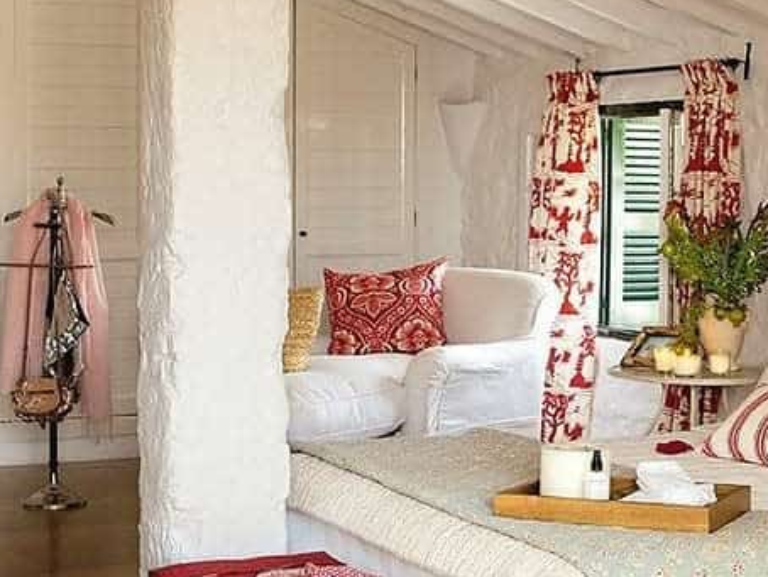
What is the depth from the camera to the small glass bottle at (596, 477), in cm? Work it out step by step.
Opposite edges: (596, 446), (596, 501)
Real size across the view ≈ 13.1 cm
Apparent size = 501 - 446 = 55 px
Focal length ≈ 1840 px
Distance from the camera = focal length * real size / apparent size = 1840 * 13.1 / 55 = 438.3 cm
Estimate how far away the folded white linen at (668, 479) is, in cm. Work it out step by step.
Opposite edges: (635, 479), (715, 487)
Real size across the view ≈ 19.0 cm
Apparent size = sqrt((715 - 635)^2 + (487 - 479)^2) = 80 px
Distance from the camera = focal length * real size / apparent size = 1840 * 19.0 / 80 = 437.0 cm
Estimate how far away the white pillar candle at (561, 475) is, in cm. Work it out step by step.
Opposite edges: (565, 445), (565, 498)
Real size across the view ≈ 12.7 cm
Apparent size = 498 - 445 = 53 px
Distance from the camera = focal length * real size / apparent size = 1840 * 12.7 / 53 = 440.9 cm
